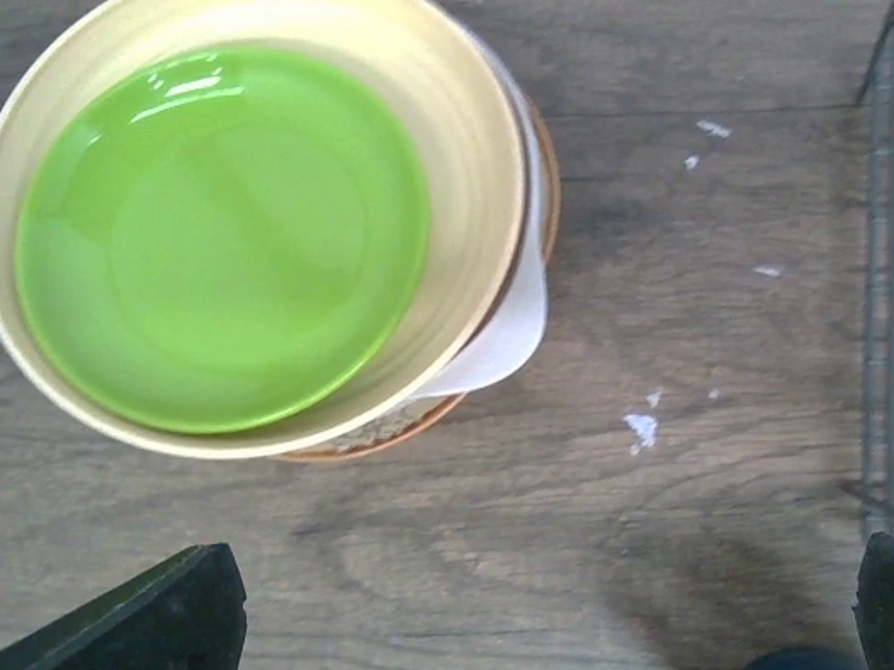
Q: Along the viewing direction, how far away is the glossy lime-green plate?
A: 0.263 m or so.
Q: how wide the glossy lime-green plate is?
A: Around 0.148 m, I'd say.
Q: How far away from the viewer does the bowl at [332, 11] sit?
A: 0.269 m or so.
